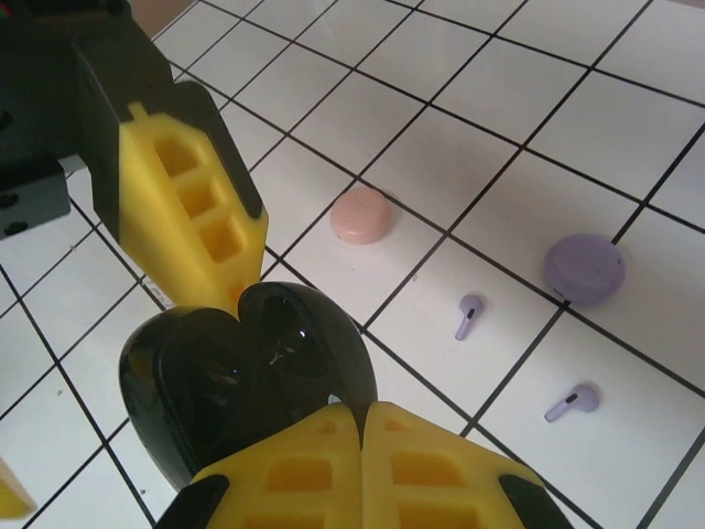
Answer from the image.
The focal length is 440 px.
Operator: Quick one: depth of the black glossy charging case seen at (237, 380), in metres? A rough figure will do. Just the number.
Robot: 0.09
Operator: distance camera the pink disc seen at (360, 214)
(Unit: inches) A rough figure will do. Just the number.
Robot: 14
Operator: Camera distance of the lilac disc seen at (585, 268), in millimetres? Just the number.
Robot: 285
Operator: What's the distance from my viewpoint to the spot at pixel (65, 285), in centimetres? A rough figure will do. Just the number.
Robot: 43
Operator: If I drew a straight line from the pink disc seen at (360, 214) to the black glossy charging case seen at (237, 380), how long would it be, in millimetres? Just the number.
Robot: 273
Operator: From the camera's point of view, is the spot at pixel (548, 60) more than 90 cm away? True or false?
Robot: false
